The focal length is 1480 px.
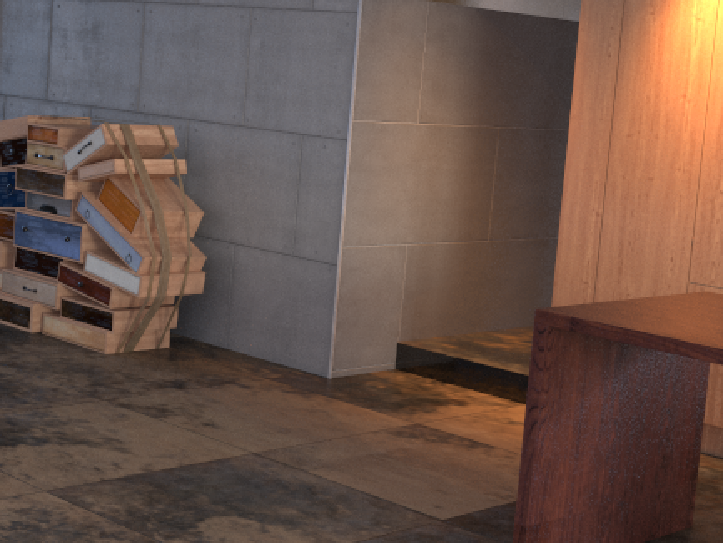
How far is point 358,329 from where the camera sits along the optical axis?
330 inches

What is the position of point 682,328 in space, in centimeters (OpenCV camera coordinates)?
(108, 19, 497)

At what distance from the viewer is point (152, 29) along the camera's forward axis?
9.23m

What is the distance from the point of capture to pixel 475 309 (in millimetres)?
9142

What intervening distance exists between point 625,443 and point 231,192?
3.83 metres

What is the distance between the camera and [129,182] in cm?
853

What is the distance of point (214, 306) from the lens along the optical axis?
8931 mm

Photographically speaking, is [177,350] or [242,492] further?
[177,350]

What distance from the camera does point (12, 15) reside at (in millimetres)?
10276

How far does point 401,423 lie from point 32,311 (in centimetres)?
266

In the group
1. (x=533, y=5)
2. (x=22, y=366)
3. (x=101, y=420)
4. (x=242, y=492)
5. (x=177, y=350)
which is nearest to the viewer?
(x=242, y=492)

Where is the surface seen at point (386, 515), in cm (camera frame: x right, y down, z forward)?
(10, 96, 585)

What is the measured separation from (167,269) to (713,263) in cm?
304

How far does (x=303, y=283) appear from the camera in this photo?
8.40 m

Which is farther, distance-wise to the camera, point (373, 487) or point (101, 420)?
point (101, 420)

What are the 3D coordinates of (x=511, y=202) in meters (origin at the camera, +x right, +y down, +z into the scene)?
(0.94, -0.43, 9.25)

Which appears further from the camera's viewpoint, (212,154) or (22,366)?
(212,154)

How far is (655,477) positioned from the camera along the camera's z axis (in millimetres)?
5772

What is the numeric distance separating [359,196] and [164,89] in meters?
1.69

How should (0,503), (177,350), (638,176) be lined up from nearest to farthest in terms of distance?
(0,503), (638,176), (177,350)

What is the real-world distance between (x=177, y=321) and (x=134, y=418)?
2.18 meters

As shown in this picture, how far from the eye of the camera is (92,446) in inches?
255

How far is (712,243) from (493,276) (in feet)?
7.45
